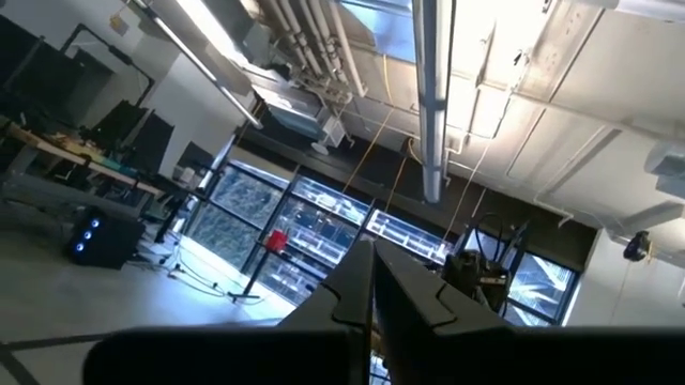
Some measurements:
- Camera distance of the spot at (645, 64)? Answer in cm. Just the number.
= 225.0
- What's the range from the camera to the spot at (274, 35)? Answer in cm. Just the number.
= 399.2
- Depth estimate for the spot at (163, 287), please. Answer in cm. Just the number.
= 360.7
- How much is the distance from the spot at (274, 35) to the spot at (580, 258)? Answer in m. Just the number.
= 4.587
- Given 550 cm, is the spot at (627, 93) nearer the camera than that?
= yes
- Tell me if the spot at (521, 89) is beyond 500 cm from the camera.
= no
